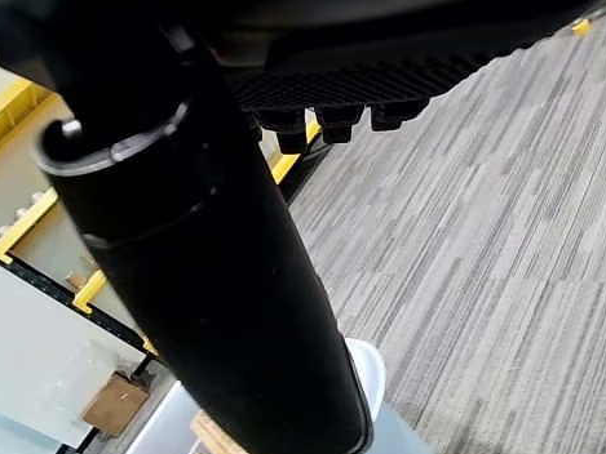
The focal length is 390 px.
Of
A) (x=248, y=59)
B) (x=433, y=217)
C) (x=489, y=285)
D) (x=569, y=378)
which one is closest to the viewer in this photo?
(x=248, y=59)

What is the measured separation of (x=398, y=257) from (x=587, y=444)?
71.2 cm

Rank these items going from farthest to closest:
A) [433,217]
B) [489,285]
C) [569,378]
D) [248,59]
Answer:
1. [433,217]
2. [489,285]
3. [569,378]
4. [248,59]

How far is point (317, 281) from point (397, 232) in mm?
1298

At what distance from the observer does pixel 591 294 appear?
2.330 ft

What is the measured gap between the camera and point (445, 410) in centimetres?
74.8

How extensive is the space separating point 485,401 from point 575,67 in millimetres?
1129

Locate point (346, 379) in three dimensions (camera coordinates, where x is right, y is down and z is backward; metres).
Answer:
(0.008, 0.029, -0.071)

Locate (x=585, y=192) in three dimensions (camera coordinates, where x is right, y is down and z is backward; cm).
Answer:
(64.1, -7.7, -88.9)

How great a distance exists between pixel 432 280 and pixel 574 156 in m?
0.467

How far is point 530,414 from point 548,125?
0.863m

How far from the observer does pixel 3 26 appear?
0.046 m

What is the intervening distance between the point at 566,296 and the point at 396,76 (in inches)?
33.67

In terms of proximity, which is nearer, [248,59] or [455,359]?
[248,59]

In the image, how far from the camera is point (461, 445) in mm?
678

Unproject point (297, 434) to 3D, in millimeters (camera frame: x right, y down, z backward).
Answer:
(-1, 38, -69)

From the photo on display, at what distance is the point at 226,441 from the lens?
1.469ft

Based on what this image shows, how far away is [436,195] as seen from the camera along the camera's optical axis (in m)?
1.315

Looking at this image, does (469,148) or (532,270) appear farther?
(469,148)

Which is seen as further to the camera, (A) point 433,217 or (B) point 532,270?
(A) point 433,217

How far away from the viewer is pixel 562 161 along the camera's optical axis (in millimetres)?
1010

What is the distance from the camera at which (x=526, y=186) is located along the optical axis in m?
1.040

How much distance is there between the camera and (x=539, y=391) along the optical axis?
0.650 metres
